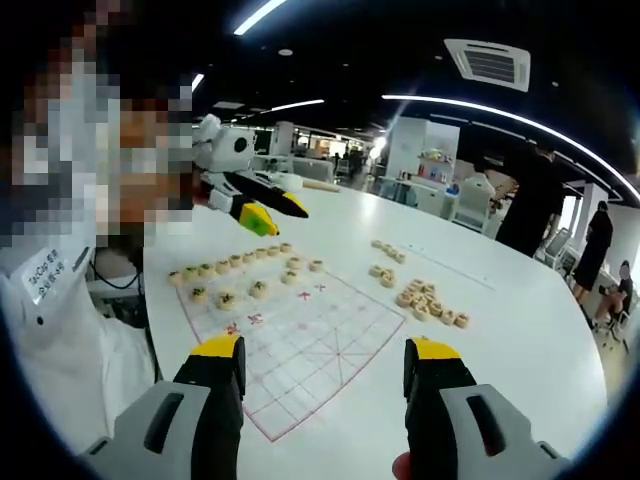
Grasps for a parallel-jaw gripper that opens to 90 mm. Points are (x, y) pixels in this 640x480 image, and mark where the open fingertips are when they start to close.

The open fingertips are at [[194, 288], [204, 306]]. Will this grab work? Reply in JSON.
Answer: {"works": true}

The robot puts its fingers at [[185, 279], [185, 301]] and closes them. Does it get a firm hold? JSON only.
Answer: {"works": false, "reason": "misses"}

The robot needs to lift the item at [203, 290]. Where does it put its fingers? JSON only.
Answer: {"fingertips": [[196, 286], [203, 308]]}

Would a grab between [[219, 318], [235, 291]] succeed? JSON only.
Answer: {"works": true}

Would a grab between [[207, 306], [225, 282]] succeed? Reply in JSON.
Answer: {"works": false, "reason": "misses"}

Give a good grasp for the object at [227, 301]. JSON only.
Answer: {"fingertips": [[211, 305], [242, 301]]}

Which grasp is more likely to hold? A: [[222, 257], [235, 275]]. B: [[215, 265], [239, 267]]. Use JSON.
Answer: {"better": "A", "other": "slips"}

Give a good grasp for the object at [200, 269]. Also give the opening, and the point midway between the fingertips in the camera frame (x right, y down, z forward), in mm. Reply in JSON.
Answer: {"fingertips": [[223, 257], [233, 275]], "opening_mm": 68, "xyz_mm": [-174, 45, 350]}

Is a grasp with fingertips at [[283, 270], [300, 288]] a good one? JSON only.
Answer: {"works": true}

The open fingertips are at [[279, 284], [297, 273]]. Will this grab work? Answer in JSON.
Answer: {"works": true}

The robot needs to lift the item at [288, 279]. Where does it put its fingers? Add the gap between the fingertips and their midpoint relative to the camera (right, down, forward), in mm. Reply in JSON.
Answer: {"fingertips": [[276, 278], [302, 280]], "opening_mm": 44, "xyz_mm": [-58, 64, 344]}

